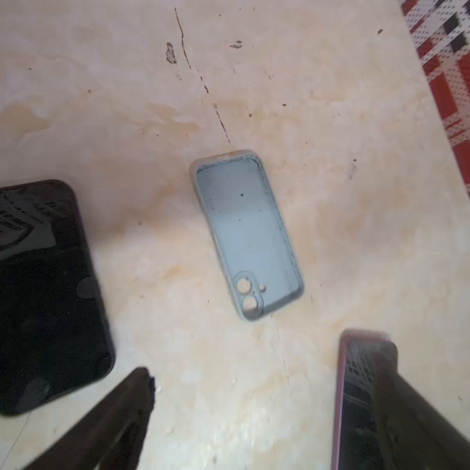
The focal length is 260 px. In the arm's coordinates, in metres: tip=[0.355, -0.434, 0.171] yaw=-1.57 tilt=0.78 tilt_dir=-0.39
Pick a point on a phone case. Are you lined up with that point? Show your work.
Phone case: at (247, 236)
Spot straight below the gripper: (198, 336)
Offset right in the image ≈ 0.043 m
Offset up in the image ≈ 0.087 m
Image right, in the arm's axes = (cos(yaw), sin(yaw)) = (cos(-1.57), sin(-1.57)) = (0.001, -1.000)
Image up, in the arm's axes = (-sin(yaw), cos(yaw)) = (1.000, 0.001)
Move = offset right × image right + offset up × image up = 0.043 × (0.001, -1.000) + 0.087 × (1.000, 0.001) = (0.087, -0.043) m
Goal = tip + move = (0.355, -0.434) + (0.087, -0.043) = (0.442, -0.477) m
Distance to move = √(0.087² + (-0.043)²) = 0.097 m
Lined up (within 0.02 m)? 0.097 ≥ 0.02, so no
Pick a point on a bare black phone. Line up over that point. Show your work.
Bare black phone: at (30, 293)
Spot straight below the gripper: (198, 336)
Offset right in the image ≈ -0.122 m
Offset up in the image ≈ 0.034 m
Image right, in the arm's axes = (cos(yaw), sin(yaw)) = (cos(-1.57), sin(-1.57)) = (0.001, -1.000)
Image up, in the arm's axes = (-sin(yaw), cos(yaw)) = (1.000, 0.001)
Move = offset right × image right + offset up × image up = -0.122 × (0.001, -1.000) + 0.034 × (1.000, 0.001) = (0.034, 0.122) m
Goal = tip + move = (0.355, -0.434) + (0.034, 0.122) = (0.389, -0.312) m
Distance to move = √(0.034² + 0.122²) = 0.127 m
Lined up already (within 0.02 m)? 0.127 ≥ 0.02, so no
